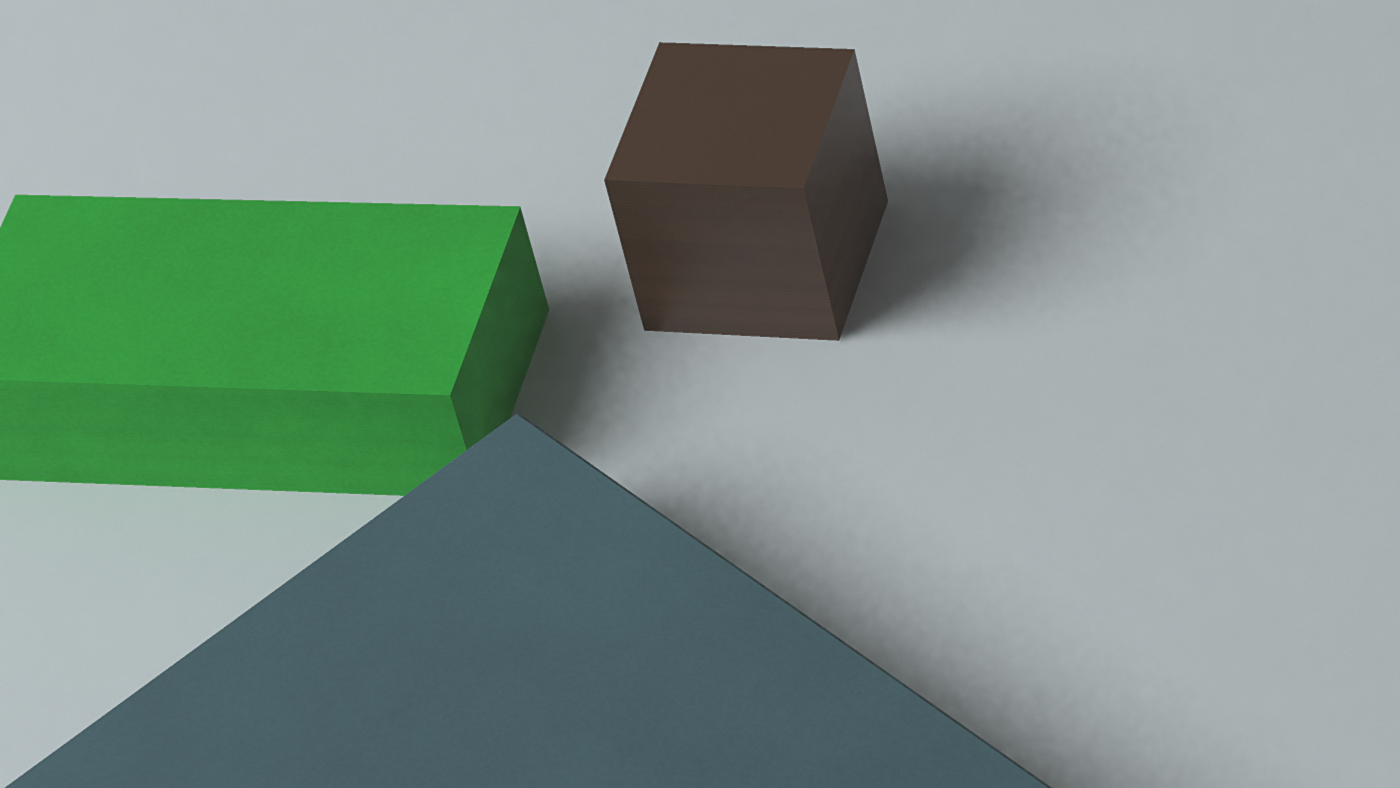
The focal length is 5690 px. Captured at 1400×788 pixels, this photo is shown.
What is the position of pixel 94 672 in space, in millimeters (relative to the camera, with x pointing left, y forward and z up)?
(94, 879, -43)

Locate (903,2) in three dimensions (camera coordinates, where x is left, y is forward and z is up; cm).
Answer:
(-3.4, 95.9, 6.6)

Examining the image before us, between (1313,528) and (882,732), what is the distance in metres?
0.085

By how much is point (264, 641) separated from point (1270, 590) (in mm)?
149

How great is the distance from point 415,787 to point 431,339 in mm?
96

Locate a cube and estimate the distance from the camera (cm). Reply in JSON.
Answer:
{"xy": [747, 190], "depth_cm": 88.3}

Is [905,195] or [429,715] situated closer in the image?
[429,715]

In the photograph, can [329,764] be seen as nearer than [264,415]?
Yes

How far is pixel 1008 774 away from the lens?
0.796 meters

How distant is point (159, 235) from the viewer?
3.005ft

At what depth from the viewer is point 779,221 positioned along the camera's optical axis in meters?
0.886

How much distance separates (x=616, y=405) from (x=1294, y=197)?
113 mm

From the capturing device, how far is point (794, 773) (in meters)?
0.804

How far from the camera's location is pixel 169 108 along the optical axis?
38.40 inches

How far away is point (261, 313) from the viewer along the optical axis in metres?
0.897

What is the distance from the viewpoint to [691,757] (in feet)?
2.656

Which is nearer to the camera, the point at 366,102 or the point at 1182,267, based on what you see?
the point at 1182,267

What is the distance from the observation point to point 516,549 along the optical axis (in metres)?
0.847
